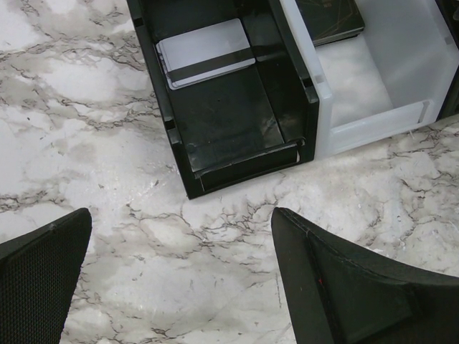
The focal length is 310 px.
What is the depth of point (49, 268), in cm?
10.5
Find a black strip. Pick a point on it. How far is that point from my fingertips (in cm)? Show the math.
Where the fingertips would meet: pixel (181, 214), depth ≈ 14.9 cm
Black strip: pixel (230, 59), depth ≈ 32.0 cm
Ahead = object depth − fingertip depth = 32.0 − 14.9 = 17.1 cm
Right of the fingertips ≈ 4.2 cm
Down from the fingertips ≈ -13.9 cm
Total distance = √(ahead² + right² + down²) = √(17.1² + 4.2² + (-13.9)²) = 22.4 cm
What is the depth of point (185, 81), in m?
0.318
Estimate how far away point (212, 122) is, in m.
0.313
